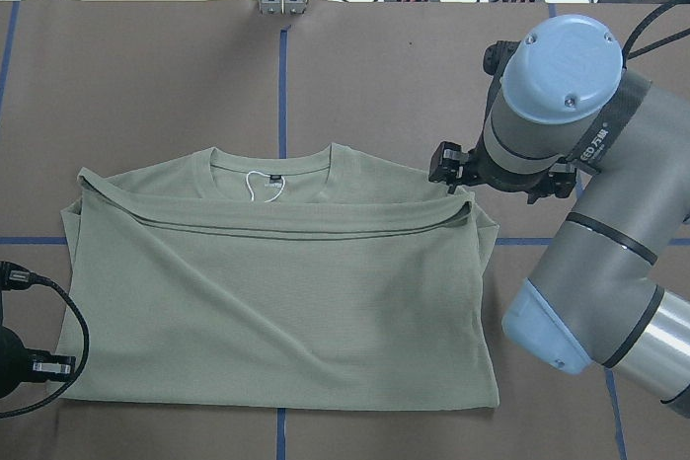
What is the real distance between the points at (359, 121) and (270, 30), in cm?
20.3
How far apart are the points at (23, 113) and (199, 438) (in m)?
0.53
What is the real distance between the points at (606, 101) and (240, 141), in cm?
54.9
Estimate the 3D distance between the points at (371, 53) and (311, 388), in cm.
52.2
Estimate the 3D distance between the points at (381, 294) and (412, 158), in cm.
21.3
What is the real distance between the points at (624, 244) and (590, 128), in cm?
8.9
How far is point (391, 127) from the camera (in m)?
0.97
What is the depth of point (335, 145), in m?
0.94
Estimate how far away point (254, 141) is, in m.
0.95
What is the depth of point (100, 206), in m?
0.89
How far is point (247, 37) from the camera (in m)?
1.02
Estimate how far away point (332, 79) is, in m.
0.99
